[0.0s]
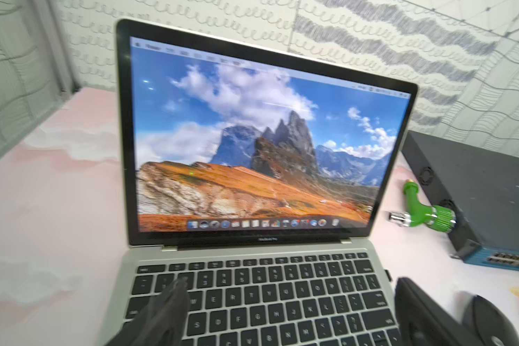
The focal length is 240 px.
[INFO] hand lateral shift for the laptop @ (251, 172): 43 mm to the left.
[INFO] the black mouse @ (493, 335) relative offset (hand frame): 242 mm to the right, 216 mm down, 98 mm forward.
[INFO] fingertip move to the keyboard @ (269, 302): 24 mm to the left, 152 mm down, 95 mm forward.
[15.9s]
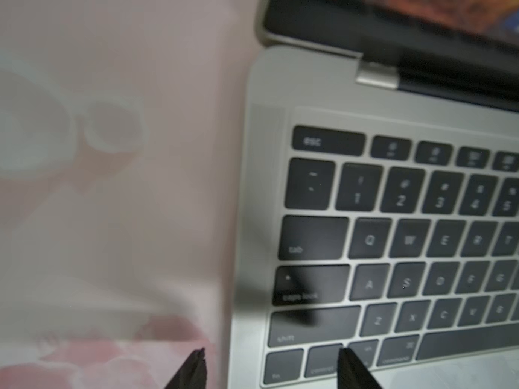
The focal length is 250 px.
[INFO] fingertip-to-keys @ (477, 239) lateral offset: 88 mm to the right.
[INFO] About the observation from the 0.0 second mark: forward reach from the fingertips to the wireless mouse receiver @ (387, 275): 153 mm.
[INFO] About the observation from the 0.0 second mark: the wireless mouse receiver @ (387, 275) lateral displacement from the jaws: 129 mm to the right.
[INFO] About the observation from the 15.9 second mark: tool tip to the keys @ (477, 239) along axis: 30 mm.
